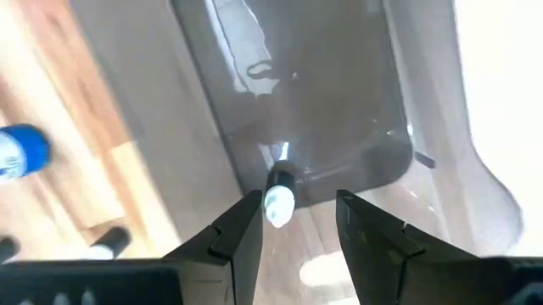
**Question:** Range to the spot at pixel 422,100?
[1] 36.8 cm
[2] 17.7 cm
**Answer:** 2

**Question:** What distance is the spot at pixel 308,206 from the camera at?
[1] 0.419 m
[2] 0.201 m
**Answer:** 2

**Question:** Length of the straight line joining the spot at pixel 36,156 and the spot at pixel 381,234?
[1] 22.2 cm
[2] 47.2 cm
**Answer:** 1

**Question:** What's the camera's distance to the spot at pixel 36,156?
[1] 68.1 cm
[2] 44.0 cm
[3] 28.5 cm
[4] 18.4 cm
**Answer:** 4

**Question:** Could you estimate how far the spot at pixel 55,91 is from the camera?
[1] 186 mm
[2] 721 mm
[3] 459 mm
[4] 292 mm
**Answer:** 1

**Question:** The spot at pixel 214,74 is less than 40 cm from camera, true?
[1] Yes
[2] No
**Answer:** 1

